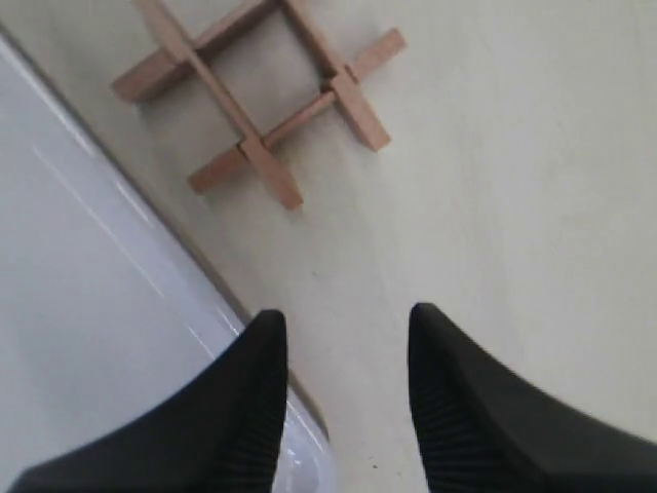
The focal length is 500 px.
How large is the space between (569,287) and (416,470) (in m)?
0.10

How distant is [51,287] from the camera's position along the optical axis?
17.0 centimetres

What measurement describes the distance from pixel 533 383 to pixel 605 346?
1.30 inches

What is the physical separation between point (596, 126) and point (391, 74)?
0.08 metres

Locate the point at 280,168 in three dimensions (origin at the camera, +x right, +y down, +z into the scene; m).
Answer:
(-0.015, -0.018, 0.159)

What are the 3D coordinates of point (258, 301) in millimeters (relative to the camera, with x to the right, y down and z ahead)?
(-25, 27, 183)

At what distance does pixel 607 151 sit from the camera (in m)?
0.19

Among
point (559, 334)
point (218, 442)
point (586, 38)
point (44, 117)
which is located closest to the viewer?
point (218, 442)

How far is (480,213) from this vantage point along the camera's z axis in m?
0.19

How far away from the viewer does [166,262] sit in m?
0.17

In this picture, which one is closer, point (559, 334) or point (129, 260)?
point (129, 260)

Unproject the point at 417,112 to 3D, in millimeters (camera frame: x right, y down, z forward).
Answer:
(31, -39, 175)

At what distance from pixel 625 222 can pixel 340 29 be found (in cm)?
13.0

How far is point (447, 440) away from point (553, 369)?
5.61 inches

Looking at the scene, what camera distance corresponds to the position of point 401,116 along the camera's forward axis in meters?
0.17

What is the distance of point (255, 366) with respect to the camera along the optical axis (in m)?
0.09

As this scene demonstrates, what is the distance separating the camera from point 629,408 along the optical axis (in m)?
0.22

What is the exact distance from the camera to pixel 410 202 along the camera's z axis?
18.2cm

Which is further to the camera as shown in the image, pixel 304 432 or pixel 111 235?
pixel 304 432

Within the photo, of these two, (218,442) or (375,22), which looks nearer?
(218,442)

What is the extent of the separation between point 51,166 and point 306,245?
0.09 metres

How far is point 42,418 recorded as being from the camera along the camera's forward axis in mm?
180

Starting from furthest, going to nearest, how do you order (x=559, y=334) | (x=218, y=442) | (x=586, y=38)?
(x=559, y=334) > (x=586, y=38) > (x=218, y=442)
